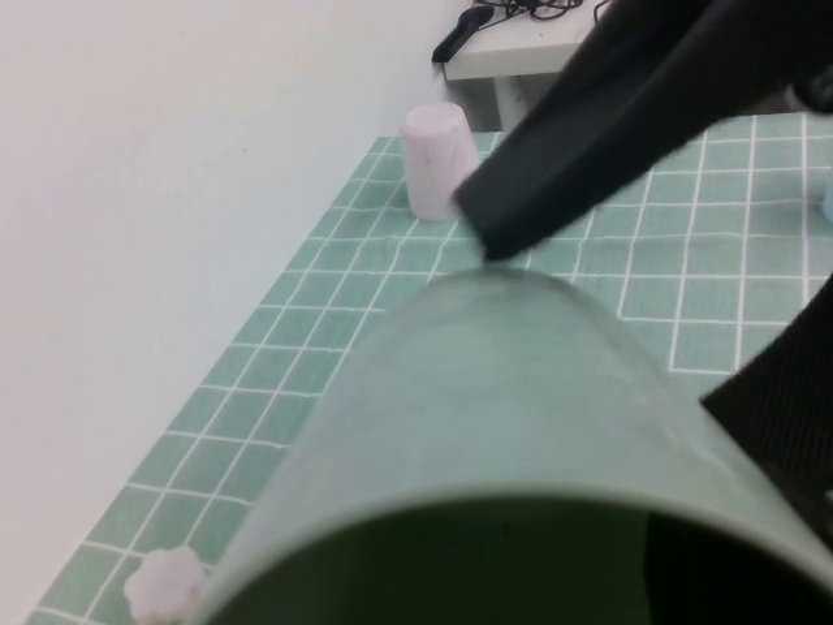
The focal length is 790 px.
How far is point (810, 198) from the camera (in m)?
0.581
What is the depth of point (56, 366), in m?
0.464
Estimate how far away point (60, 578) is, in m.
0.483
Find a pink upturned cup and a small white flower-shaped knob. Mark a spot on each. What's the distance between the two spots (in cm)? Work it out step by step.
Pink upturned cup: pixel (436, 159), depth ≈ 62.8 cm
Small white flower-shaped knob: pixel (163, 581), depth ≈ 29.8 cm
Gap in the image plane ≈ 25.1 cm
Depth gap = 62.8 - 29.8 = 33.0 cm
Total distance = √(gap in the image plane² + depth gap²) = √(25.1² + 33.0²) = 41.5 cm
